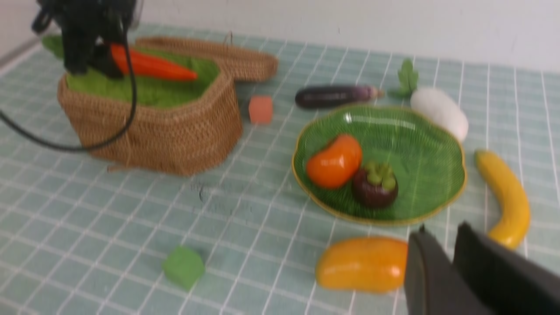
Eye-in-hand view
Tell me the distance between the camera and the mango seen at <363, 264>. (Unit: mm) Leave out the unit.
449

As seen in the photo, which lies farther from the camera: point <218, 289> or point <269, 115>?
point <269, 115>

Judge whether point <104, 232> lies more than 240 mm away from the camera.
Yes

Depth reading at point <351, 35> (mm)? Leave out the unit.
861

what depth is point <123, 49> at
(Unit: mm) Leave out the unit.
563

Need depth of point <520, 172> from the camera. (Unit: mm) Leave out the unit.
594

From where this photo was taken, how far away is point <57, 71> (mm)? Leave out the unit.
893

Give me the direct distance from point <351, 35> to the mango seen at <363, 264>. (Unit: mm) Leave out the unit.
571

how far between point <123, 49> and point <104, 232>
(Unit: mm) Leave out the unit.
262

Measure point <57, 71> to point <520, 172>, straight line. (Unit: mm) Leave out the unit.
940

